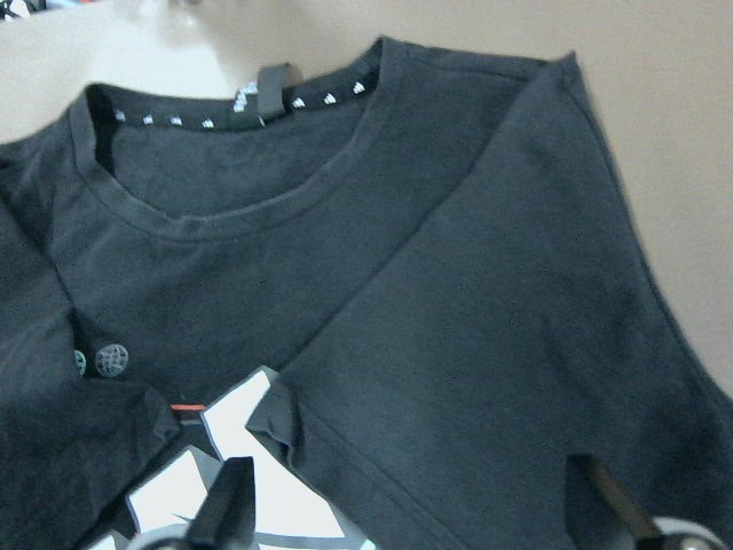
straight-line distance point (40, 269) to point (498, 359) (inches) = 10.4
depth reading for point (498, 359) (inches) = 9.9
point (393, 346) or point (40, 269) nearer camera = point (393, 346)
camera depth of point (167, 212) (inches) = 12.5
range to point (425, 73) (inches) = 12.8
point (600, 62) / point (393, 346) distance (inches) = 8.5
